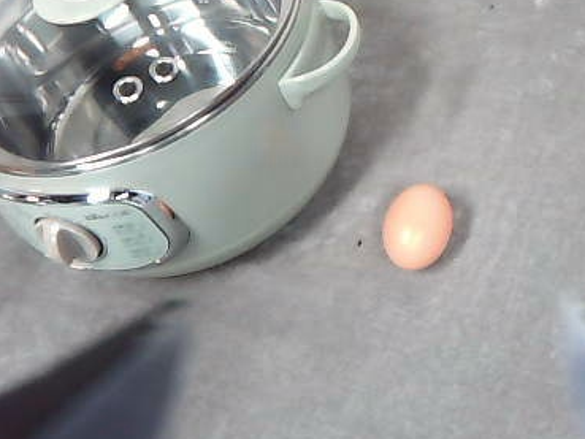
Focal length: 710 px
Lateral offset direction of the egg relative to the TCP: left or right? Right
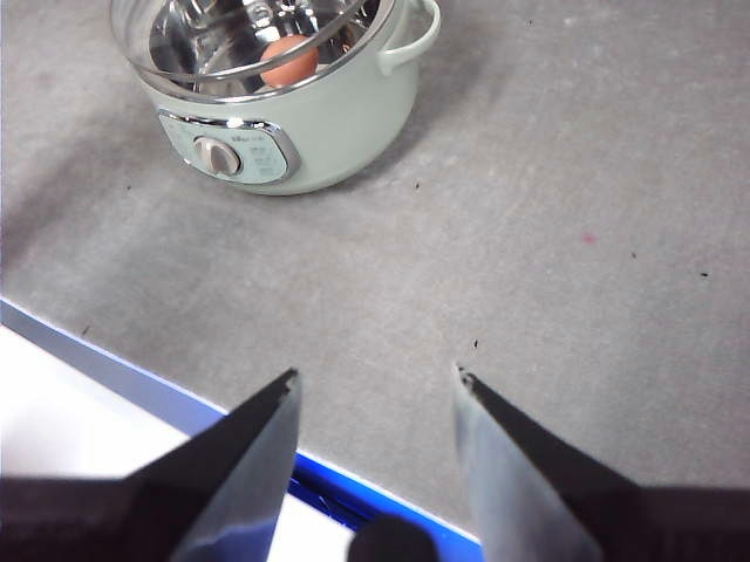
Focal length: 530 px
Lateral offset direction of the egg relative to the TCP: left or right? Left
